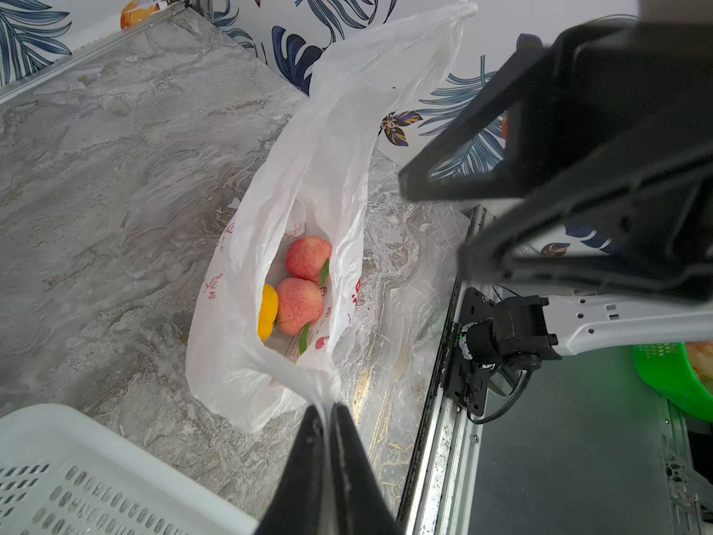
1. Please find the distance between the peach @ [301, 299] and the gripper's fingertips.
My estimate: 10.5 in.
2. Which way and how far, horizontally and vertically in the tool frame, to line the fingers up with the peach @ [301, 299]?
Go 1.3 in left and 4.8 in down.
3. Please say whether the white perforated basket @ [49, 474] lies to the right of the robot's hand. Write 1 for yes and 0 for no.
0
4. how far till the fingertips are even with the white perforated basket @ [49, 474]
Approximately 3.6 in.
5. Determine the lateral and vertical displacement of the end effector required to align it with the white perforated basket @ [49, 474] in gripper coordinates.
Move 9.8 in left and 7.7 in down.
